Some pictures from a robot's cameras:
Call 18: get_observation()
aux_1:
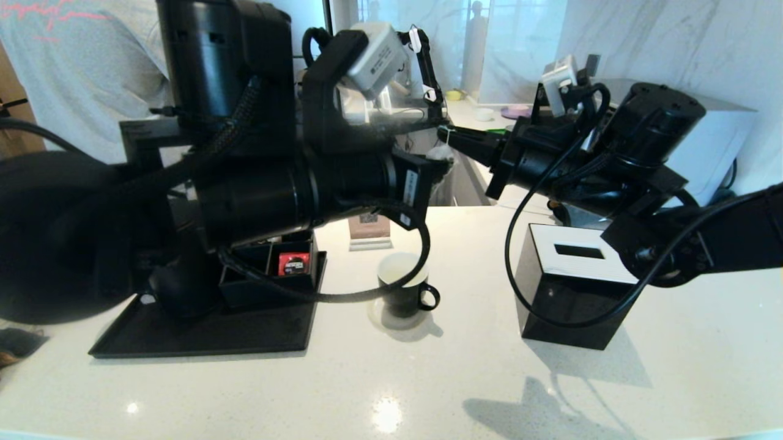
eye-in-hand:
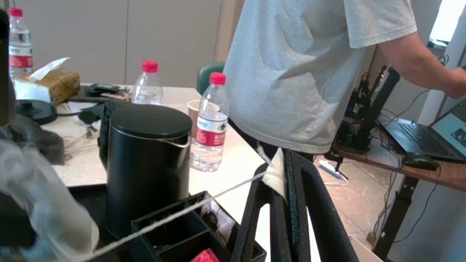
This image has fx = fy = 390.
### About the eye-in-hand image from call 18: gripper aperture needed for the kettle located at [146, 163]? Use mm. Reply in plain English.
The kettle located at [146, 163] is approximately 120 mm in width.

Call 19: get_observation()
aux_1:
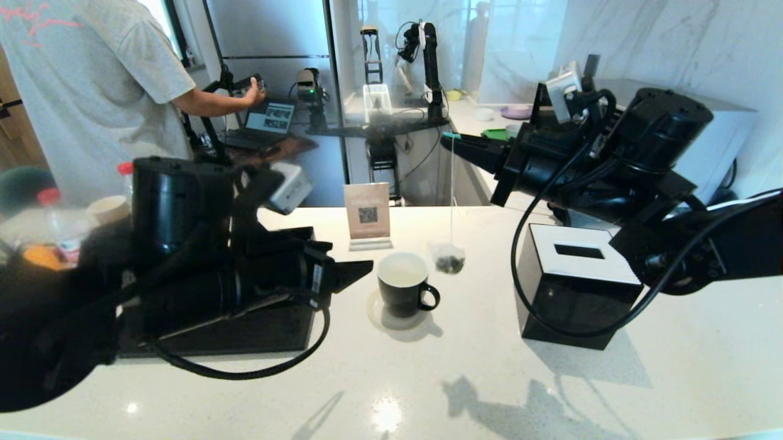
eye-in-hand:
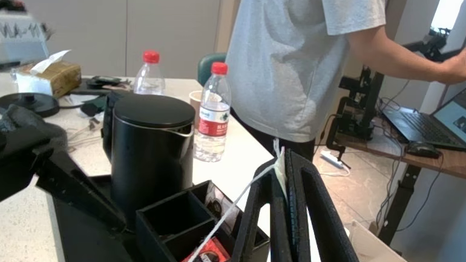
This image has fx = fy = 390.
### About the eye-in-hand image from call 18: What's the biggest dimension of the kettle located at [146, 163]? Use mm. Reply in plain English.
The object referred to as the kettle located at [146, 163] is roughly 171 mm long.

